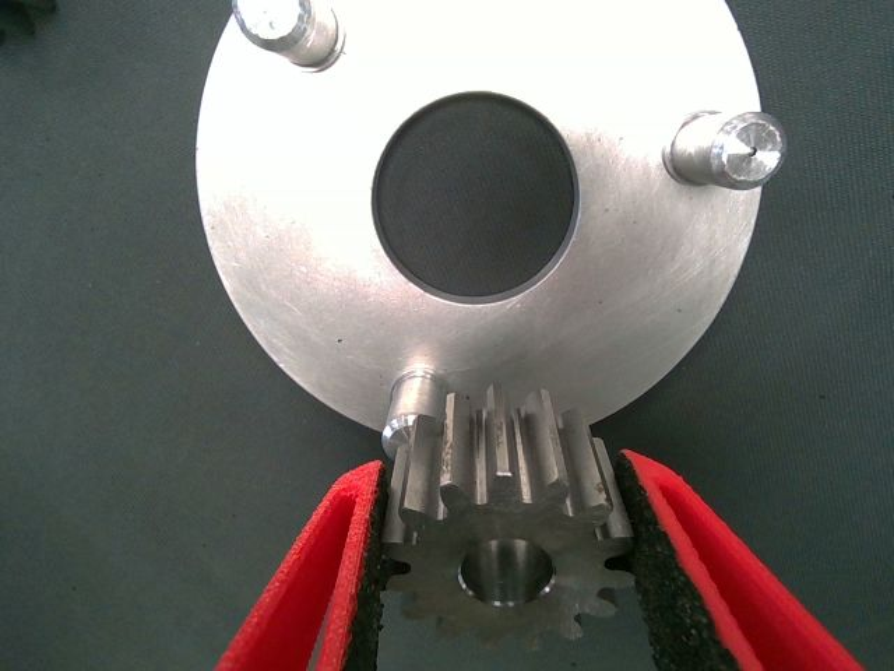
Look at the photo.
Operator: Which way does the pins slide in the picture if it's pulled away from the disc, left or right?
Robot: right
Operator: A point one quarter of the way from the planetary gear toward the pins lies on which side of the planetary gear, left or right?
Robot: right
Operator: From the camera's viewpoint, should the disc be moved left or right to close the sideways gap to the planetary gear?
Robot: right
